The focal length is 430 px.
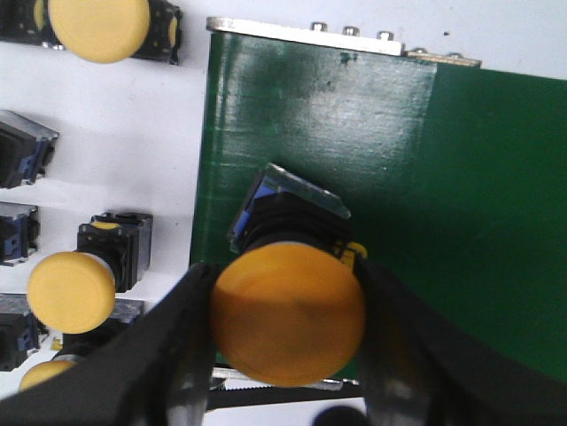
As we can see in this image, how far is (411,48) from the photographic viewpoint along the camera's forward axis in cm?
24.3

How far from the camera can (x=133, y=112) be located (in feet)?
0.826

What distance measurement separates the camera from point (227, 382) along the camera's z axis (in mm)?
218

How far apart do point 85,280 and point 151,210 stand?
0.246 feet

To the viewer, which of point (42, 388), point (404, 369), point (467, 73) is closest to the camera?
point (42, 388)

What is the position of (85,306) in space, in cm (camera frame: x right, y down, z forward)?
(-9.1, 5.2, 19.9)

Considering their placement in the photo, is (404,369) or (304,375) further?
(304,375)

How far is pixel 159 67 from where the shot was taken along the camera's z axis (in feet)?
0.810

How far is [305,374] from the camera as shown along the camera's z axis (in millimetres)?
107

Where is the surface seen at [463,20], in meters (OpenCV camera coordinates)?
(0.099, -0.095, 0.241)

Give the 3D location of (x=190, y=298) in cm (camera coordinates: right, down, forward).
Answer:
(-2.2, 2.4, 10.0)

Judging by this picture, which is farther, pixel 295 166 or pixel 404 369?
pixel 295 166

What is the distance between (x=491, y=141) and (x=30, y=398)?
182 mm

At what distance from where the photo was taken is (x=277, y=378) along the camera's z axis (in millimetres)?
107

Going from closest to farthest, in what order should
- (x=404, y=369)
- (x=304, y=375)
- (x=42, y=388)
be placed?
(x=42, y=388), (x=404, y=369), (x=304, y=375)

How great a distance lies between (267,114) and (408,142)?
6.2cm

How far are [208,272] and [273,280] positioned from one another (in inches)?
0.87

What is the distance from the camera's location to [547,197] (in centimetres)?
19.1

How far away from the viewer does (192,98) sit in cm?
25.0

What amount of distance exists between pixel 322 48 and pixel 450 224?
94 mm

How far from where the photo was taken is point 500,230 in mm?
194

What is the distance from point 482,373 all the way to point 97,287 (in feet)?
0.570
